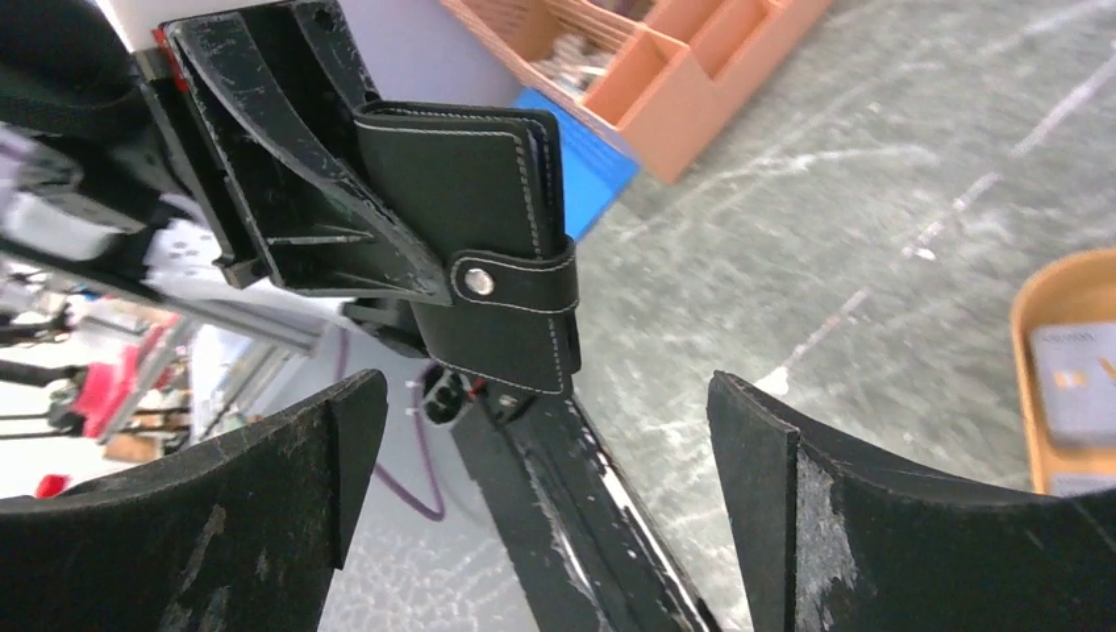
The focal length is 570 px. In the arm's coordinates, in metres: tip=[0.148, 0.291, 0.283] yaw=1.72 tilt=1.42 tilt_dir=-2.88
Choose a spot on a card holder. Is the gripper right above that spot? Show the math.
Card holder: at (462, 163)
Going straight down, the gripper lands at: (829, 523)
Gap right in the picture ≈ -0.014 m
Gap up in the picture ≈ 0.066 m
Picture right, in the arm's axes = (cos(yaw), sin(yaw)) = (cos(1.72), sin(1.72)) = (-0.149, 0.989)
Picture up, in the arm's axes = (-sin(yaw), cos(yaw)) = (-0.989, -0.149)
Move = gap right * picture right + gap up * picture up = -0.014 * (-0.149, 0.989) + 0.066 * (-0.989, -0.149) = (-0.063, -0.024) m
Target = tip + move = (0.148, 0.291) + (-0.063, -0.024) = (0.085, 0.267) m
Distance to move = sqrt((-0.063)^2 + (-0.024)^2) = 0.067 m
Lined up (within 0.02 m)? 0.067 >= 0.02, so no
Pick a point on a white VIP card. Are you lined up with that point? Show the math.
White VIP card: at (1071, 348)
Going straight down, the gripper lands at: (829, 523)
Gap right in the picture ≈ 0.139 m
Gap up in the picture ≈ 0.068 m
Picture right, in the arm's axes = (cos(yaw), sin(yaw)) = (cos(1.72), sin(1.72)) = (-0.149, 0.989)
Picture up, in the arm's axes = (-sin(yaw), cos(yaw)) = (-0.989, -0.149)
Move = gap right * picture right + gap up * picture up = 0.139 * (-0.149, 0.989) + 0.068 * (-0.989, -0.149) = (-0.088, 0.127) m
Target = tip + move = (0.148, 0.291) + (-0.088, 0.127) = (0.060, 0.418) m
Distance to move = sqrt((-0.088)^2 + 0.127^2) = 0.155 m
Lined up (within 0.02 m)? 0.155 >= 0.02, so no
